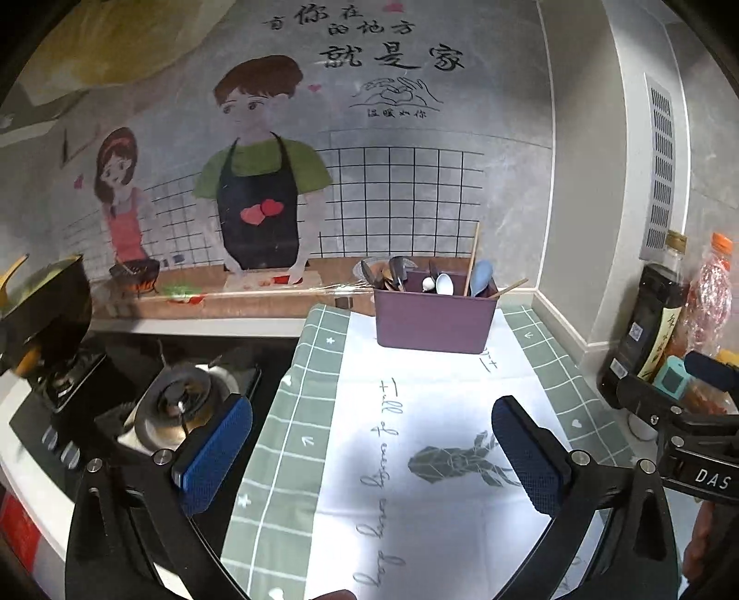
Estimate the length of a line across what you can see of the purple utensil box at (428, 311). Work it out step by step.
Actual size ≈ 17.9 cm
Opposite edges: (375, 307), (493, 316)
Size in pixels = √((493 − 375)² + (316 − 307)²) = 118 px
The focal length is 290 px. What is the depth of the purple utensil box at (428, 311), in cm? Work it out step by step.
Distance = focal length × actual size ÷ size in pixels = 290 × 17.9 ÷ 118 = 44.0 cm
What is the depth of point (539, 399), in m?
0.338
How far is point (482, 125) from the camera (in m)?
0.374
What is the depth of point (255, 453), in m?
0.270
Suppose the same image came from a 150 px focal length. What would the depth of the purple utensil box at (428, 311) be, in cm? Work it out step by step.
Distance = focal length × actual size ÷ size in pixels = 150 × 17.9 ÷ 118 = 22.8 cm
